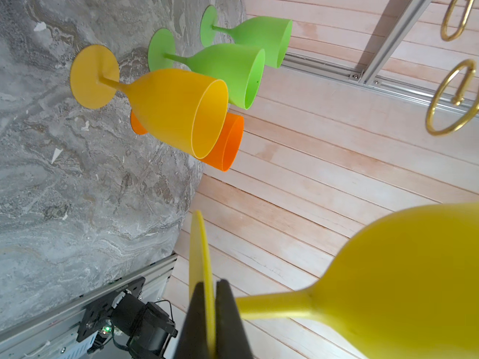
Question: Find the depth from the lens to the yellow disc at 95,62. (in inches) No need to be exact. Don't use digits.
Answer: Twelve inches

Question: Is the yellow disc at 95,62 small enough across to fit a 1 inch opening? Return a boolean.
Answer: False

